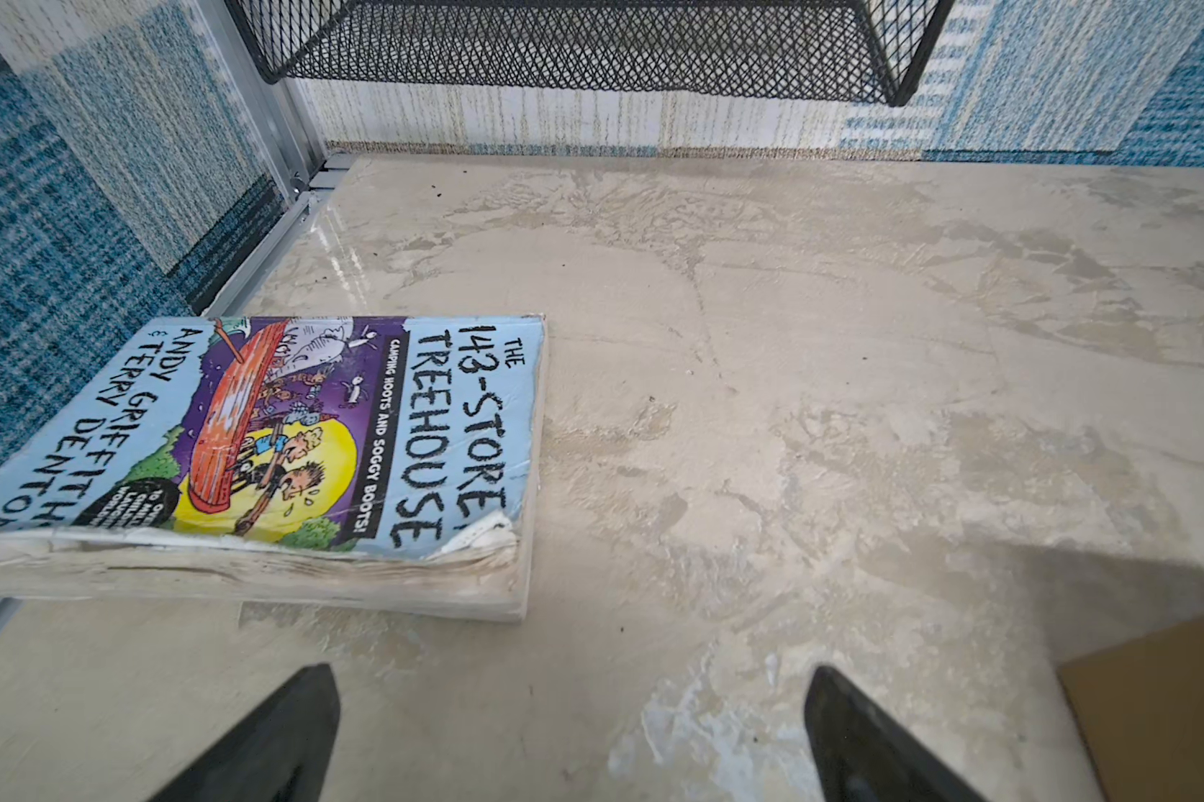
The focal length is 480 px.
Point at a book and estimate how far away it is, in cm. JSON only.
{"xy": [288, 459], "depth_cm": 17.8}
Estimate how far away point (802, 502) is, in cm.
19.0
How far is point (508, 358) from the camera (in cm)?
21.0
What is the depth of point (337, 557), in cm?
14.2
